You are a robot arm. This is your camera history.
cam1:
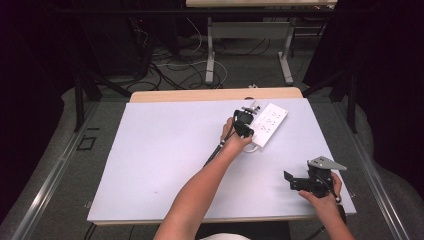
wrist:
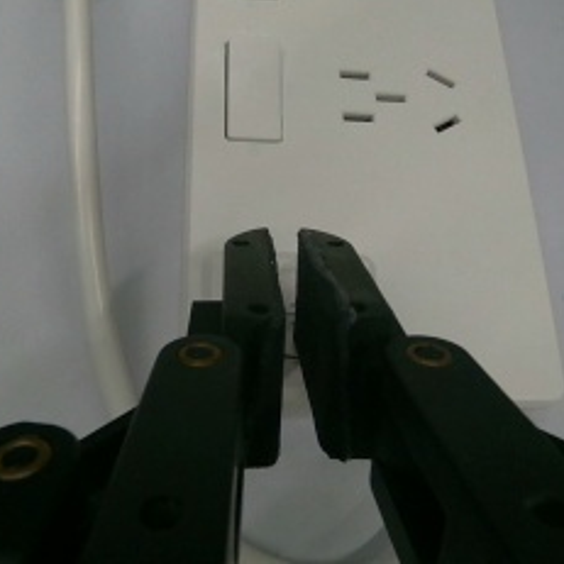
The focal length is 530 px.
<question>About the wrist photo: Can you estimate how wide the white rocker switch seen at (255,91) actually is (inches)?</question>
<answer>0.5 inches</answer>
